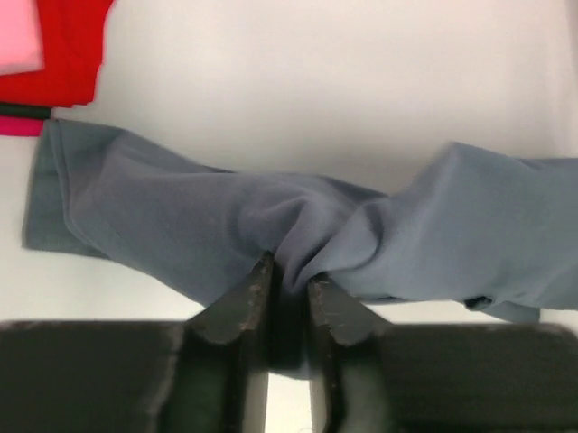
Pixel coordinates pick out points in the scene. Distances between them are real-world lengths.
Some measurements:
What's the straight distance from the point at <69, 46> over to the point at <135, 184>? 11.1 cm.
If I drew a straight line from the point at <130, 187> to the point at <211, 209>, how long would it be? 6.0 cm.
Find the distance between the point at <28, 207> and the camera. 24.4 cm.
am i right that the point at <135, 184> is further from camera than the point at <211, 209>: Yes.
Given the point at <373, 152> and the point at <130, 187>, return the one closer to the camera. The point at <130, 187>.
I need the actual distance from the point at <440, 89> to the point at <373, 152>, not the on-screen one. 12.0 cm.
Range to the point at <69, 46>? 22.0 cm.
